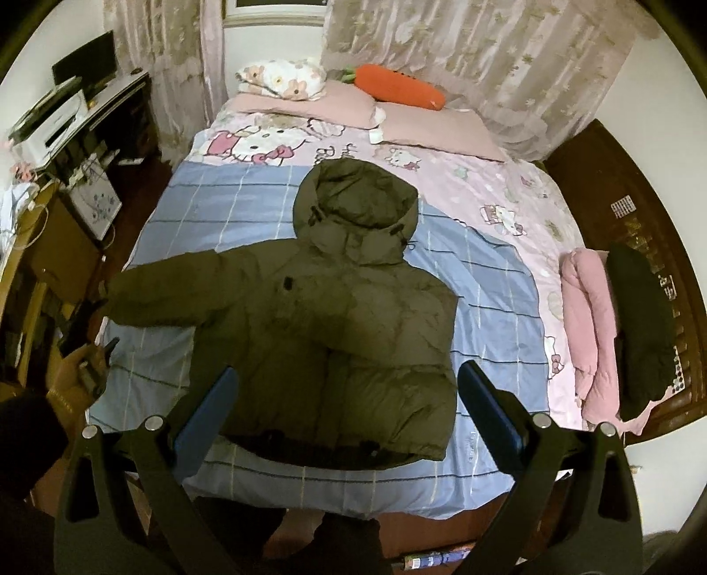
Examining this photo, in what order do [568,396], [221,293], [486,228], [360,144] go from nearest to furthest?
[221,293], [568,396], [486,228], [360,144]

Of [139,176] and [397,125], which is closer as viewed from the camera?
[397,125]

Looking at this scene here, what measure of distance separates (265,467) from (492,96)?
1.858 metres

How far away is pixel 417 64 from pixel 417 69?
3.1 cm

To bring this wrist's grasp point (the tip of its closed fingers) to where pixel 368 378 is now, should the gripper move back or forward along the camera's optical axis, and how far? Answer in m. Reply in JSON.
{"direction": "forward", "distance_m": 0.439}

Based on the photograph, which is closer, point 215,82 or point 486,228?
point 486,228

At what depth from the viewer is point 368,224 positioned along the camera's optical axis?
2.353 feet

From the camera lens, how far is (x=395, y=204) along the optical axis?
2.351 ft

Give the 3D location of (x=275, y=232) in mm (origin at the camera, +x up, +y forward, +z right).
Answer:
(153, 722, -205)

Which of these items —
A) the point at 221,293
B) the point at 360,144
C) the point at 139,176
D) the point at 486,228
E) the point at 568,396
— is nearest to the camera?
the point at 221,293

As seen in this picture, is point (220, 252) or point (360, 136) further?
point (360, 136)

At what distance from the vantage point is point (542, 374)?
0.678 meters

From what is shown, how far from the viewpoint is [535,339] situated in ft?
2.391

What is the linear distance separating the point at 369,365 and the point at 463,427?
0.976ft

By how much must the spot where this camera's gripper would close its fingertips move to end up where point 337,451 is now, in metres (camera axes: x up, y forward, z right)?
(-0.305, 0.364, -0.026)

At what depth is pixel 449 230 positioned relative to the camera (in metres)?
0.852

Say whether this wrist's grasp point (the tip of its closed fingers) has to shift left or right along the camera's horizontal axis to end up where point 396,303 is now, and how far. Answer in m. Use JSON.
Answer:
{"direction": "right", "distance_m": 0.109}

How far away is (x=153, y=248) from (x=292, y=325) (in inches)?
19.24

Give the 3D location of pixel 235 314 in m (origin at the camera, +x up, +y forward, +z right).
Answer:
(-0.059, 0.572, -0.256)

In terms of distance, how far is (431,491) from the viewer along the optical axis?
48.4 centimetres

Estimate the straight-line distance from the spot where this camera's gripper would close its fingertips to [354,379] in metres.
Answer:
0.463

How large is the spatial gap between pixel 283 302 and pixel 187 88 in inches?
57.04

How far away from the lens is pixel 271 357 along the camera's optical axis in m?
0.549

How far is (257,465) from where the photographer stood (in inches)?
18.23

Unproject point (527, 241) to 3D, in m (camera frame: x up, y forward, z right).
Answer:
(0.187, 0.925, 0.722)

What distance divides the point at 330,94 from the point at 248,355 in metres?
1.141

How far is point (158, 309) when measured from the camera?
53.7 cm
